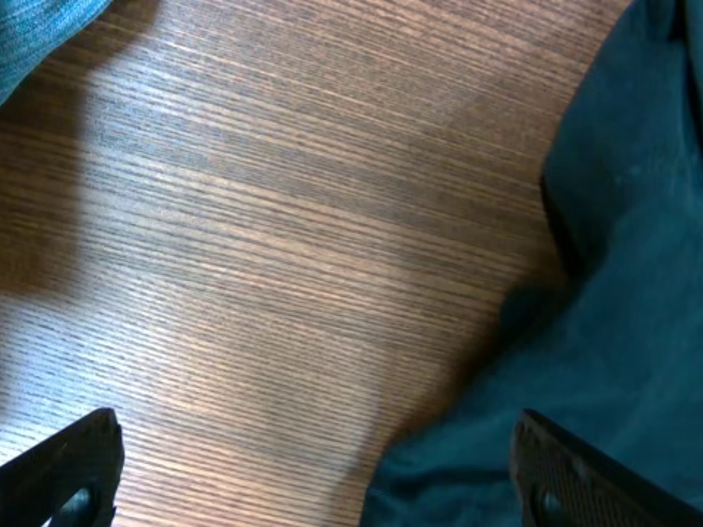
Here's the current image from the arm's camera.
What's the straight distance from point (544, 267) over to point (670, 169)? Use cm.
About 5.0 cm
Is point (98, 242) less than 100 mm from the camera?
Nope
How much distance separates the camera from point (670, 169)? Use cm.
About 16.2 cm
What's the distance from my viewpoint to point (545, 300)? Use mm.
About 174 mm
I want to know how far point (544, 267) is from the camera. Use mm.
About 171 mm
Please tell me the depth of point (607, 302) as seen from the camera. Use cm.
About 17.0 cm
